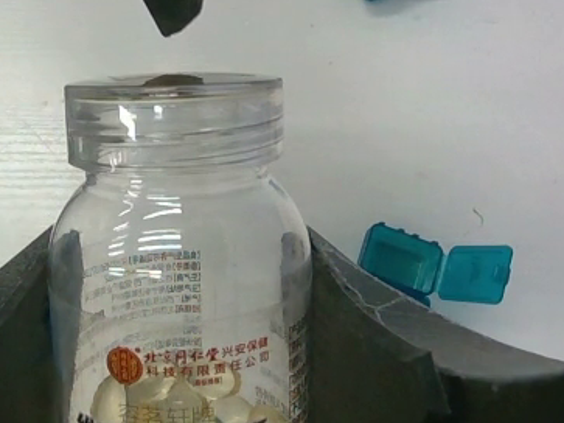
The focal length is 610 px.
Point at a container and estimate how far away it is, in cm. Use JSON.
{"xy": [181, 246], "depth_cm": 9.5}
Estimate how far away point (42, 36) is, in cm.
36.8
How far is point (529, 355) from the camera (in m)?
0.07
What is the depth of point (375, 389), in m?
0.08
